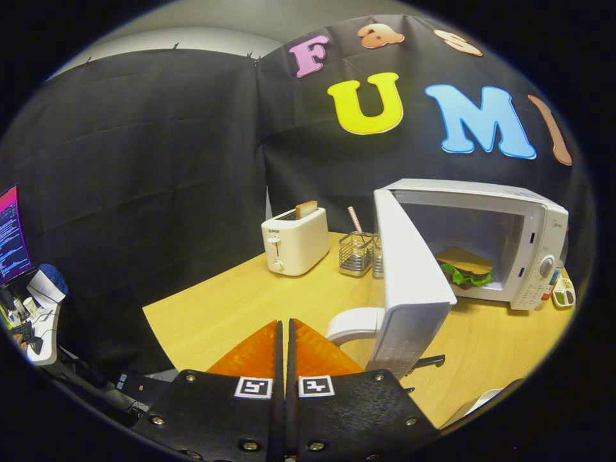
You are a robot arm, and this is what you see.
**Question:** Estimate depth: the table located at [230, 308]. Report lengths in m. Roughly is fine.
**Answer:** 0.44 m

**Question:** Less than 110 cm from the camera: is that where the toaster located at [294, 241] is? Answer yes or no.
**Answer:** Yes

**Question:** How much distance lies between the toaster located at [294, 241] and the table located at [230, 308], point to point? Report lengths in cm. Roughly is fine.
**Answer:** 25 cm

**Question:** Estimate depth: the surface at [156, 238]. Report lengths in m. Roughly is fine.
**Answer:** 0.70 m

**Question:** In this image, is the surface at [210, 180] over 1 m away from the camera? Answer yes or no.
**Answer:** No

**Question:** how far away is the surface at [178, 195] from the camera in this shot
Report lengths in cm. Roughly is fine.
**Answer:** 76 cm

